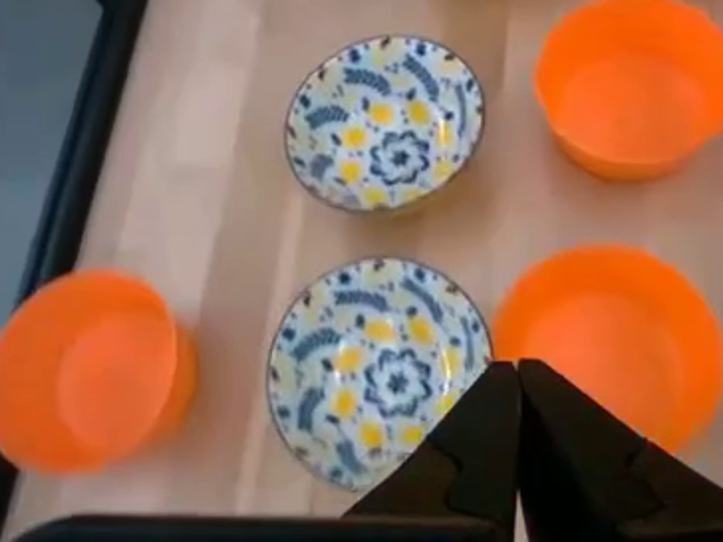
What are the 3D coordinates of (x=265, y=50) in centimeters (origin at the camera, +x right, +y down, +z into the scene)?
(-7.1, -16.7, 50.6)

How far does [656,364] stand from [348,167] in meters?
0.231

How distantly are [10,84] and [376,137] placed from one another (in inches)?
70.16

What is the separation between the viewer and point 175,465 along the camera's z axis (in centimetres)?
41.9

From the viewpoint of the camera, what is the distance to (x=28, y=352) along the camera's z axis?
0.436 metres

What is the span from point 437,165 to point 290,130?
0.095m

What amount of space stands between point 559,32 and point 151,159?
30.3 centimetres

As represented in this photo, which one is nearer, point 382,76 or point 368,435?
point 368,435

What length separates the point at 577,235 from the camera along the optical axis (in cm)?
39.4

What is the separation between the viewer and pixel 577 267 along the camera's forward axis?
1.165 feet

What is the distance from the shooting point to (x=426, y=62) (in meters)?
0.411

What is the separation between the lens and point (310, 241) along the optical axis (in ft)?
1.452

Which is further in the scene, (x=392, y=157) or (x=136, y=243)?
(x=136, y=243)

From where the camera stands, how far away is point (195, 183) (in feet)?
1.581

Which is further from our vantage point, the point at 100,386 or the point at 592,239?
the point at 100,386

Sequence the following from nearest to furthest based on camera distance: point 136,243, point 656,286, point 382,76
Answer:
point 656,286
point 382,76
point 136,243

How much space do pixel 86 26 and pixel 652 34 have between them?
1.832 meters

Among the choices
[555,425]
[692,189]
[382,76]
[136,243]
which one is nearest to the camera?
[555,425]

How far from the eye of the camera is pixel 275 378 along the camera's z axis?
0.359 metres

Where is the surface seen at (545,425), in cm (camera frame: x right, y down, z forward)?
(2.4, 2.0, 8.0)

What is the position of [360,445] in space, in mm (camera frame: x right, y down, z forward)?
(1, 99, 366)

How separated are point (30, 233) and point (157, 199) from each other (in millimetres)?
1389

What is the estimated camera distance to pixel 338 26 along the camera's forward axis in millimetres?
496
